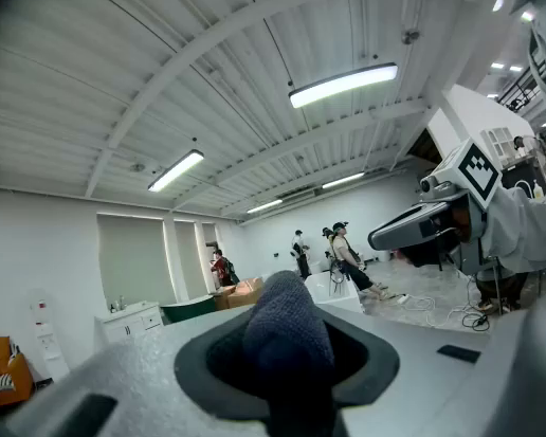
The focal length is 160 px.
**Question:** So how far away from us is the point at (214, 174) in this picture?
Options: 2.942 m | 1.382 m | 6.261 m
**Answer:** 2.942 m

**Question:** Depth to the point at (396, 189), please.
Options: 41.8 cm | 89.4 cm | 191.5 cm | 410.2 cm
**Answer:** 410.2 cm

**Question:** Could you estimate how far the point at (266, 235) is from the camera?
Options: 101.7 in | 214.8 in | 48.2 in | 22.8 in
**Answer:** 214.8 in

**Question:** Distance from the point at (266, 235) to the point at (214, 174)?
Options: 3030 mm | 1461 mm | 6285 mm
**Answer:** 3030 mm

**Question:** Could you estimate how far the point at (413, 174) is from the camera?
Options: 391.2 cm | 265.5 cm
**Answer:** 391.2 cm

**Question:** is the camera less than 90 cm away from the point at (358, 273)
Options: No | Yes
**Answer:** No

